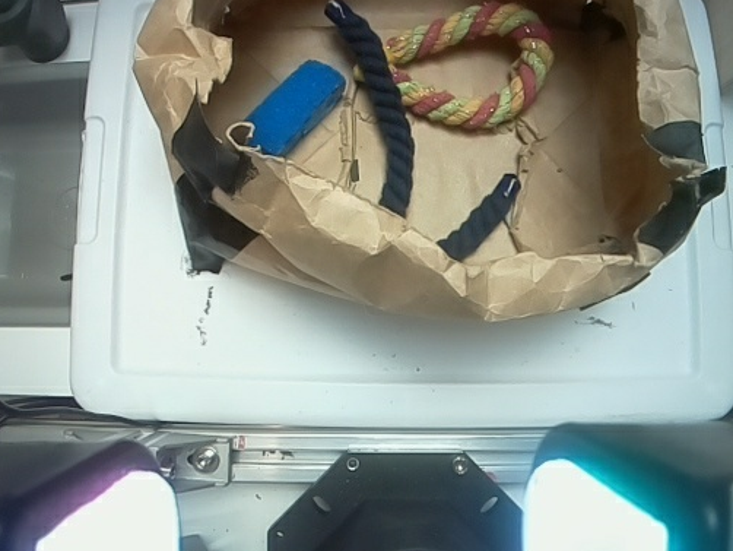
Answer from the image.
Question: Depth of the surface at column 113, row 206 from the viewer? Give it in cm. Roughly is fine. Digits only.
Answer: 31

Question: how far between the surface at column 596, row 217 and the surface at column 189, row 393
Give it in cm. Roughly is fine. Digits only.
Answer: 28

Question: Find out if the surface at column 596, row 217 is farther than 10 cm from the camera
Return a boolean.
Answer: true

